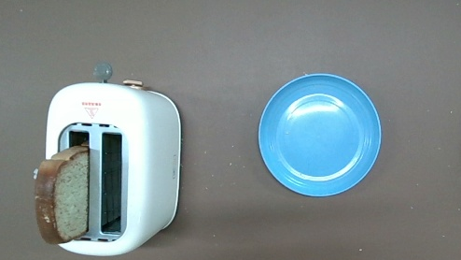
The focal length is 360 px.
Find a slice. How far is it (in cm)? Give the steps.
Position in the image: (63, 174)
Edge pixels: (62, 151), (62, 242)
Span in the image = 242 - 151 = 91 px
Actual span ≈ 10.3 cm
Distance from the camera = focal length · actual span / span in the image = 360 · 10.3 / 91 = 40.7 cm
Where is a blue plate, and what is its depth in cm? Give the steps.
Position in the image: (320, 132)
Edge pixels: (258, 135), (380, 135)
Span in the image = 380 - 258 = 122 px
Actual span ≈ 19.7 cm
Distance from the camera = focal length · actual span / span in the image = 360 · 19.7 / 122 = 58.1 cm
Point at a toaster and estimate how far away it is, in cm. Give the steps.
Position in the image: (128, 122)
Edge pixels: (113, 83), (113, 254)
Span in the image = 254 - 83 = 171 px
Actual span ≈ 21.7 cm
Distance from the camera = focal length · actual span / span in the image = 360 · 21.7 / 171 = 45.7 cm
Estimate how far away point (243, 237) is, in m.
0.628
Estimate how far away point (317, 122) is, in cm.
60.0
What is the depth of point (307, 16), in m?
0.589
